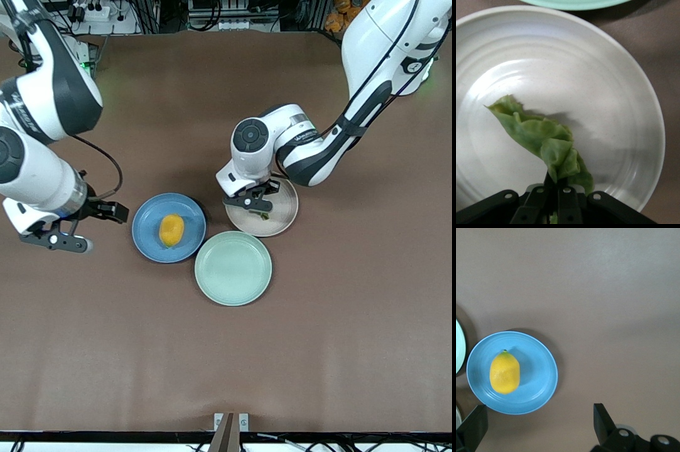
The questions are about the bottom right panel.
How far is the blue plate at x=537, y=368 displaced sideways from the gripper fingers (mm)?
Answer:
Estimate: 20 millimeters to the left.
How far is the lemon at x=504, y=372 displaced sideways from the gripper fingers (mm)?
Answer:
Estimate: 81 millimeters to the left.
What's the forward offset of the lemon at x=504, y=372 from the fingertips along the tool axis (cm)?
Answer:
The lemon at x=504, y=372: 18.4 centimeters.
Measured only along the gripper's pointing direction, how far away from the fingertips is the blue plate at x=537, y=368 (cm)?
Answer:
23.4 centimeters forward.
